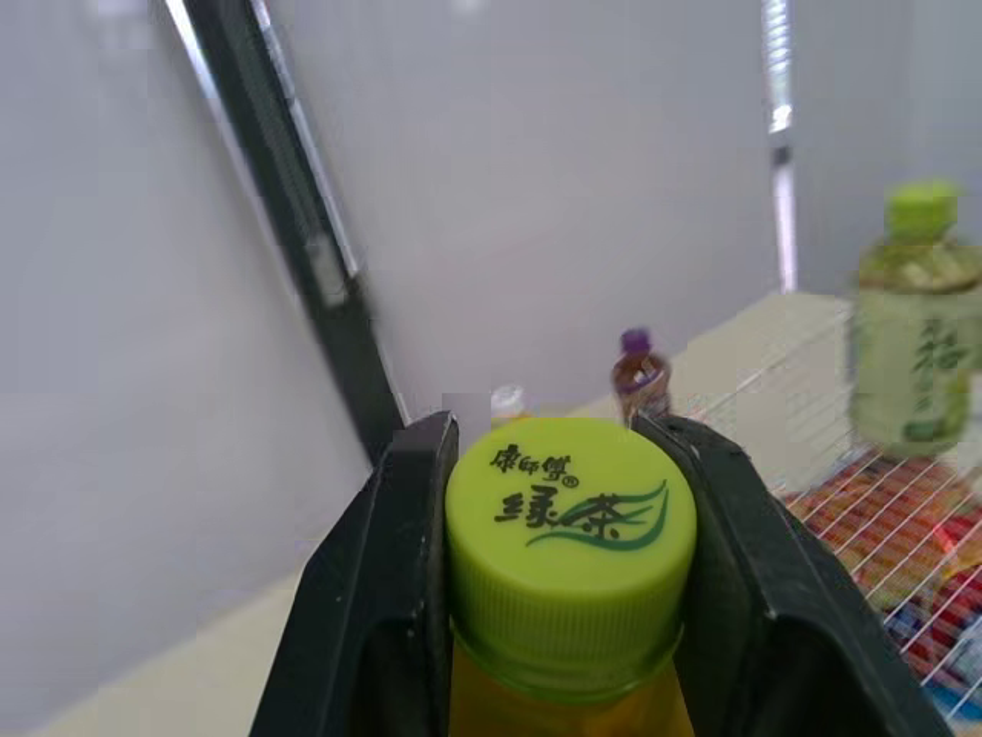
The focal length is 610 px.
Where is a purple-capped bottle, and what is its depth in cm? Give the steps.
Pixel: (639, 376)
Opposite edges: (613, 379), (670, 367)
Size in pixels = √((670 − 613)² + (379 − 367)²) = 58 px
True size ≈ 5.8 cm
Distance from the camera = focal length × true size / size in pixels = 610 × 5.8 / 58 = 61.0 cm
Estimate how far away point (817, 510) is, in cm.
39.7
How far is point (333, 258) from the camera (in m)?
0.699
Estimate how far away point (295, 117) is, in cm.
62.9
